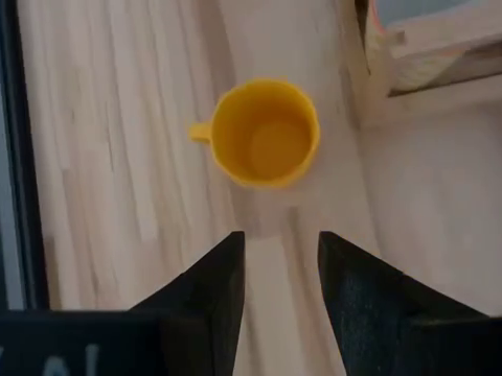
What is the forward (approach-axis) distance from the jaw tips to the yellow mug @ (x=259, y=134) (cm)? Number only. 26.2
